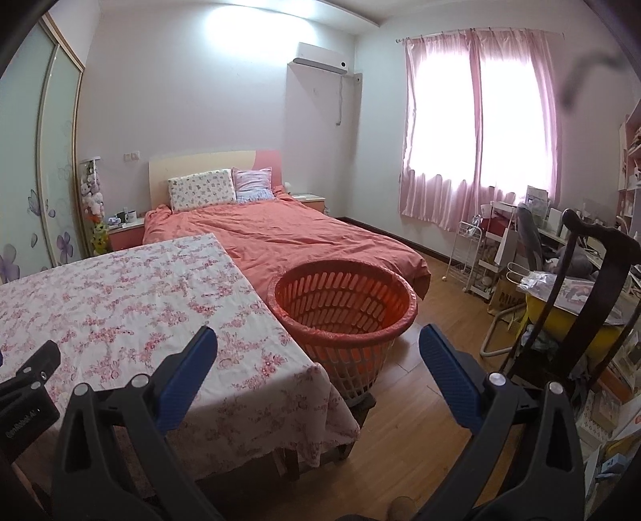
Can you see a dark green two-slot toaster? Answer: no
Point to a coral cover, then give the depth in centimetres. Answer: x=281, y=237, 150 cm
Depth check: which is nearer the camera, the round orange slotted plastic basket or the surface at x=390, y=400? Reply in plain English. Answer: For the round orange slotted plastic basket versus the surface at x=390, y=400, closer to the camera is the round orange slotted plastic basket.
